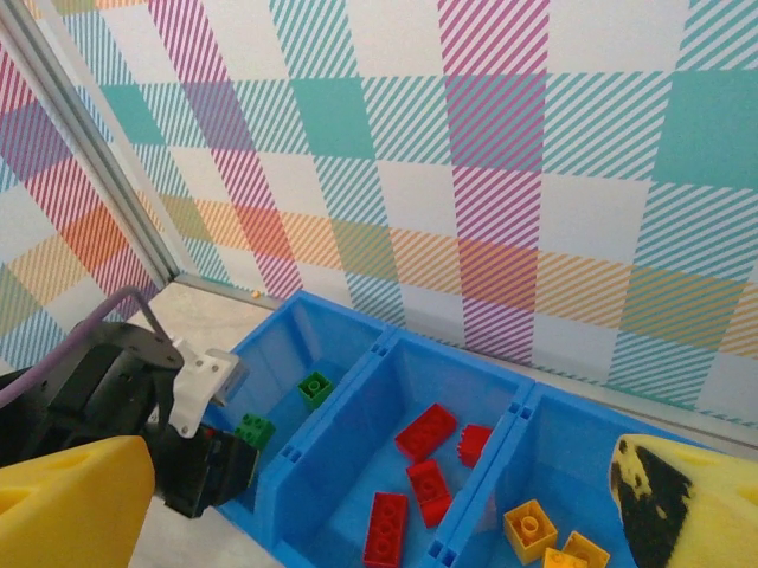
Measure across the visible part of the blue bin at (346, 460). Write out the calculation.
Real span ≈ 14.8 cm
Edge pixels: (318, 423), (467, 504)
Apparent span = √((467 - 318)² + (504 - 423)²) = 170 px
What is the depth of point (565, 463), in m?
0.446
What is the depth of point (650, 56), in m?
0.327
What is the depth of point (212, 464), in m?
0.380
